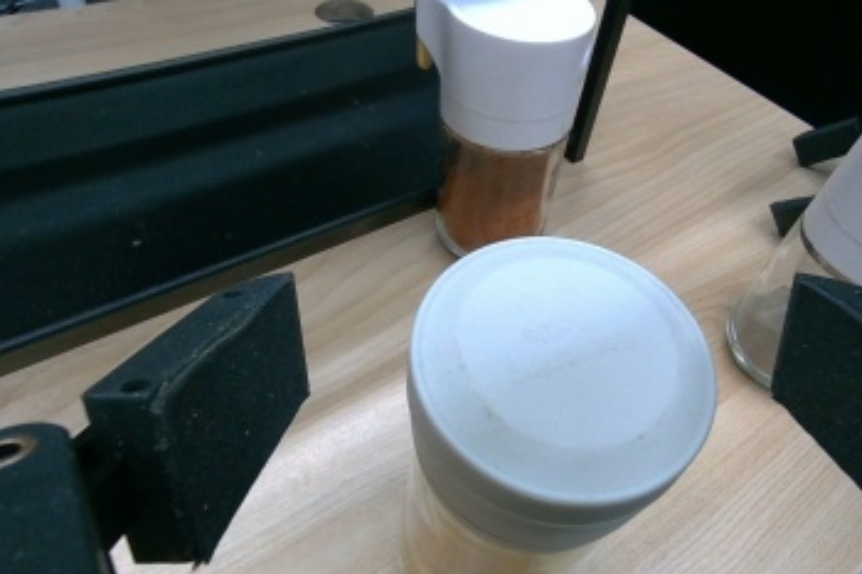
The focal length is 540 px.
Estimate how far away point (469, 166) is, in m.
0.241
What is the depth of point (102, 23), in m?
0.405
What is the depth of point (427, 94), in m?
0.370
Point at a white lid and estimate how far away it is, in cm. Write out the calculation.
Position in the image: (560, 380)
Opposite edges: (440, 278), (656, 494)
Size in pixels = √((656 - 440)² + (494 - 278)²) = 305 px
Real size ≈ 5.4 cm
Distance = focal length · real size / size in pixels = 540 · 5.4 / 305 = 9.6 cm
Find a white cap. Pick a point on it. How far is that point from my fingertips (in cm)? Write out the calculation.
Where the fingertips would meet: at (545, 305), depth ≈ 11.2 cm
White cap: at (511, 45), depth ≈ 19.0 cm
Forward = object depth - fingertip depth = 19.0 - 11.2 = 7.8 cm
Right of the fingertips ≈ -0.5 cm
Down from the fingertips ≈ -9.1 cm
Straight-line distance = √(forward² + right² + down²) = √(7.8² + (-0.5)² + (-9.1)²) = 12.0 cm
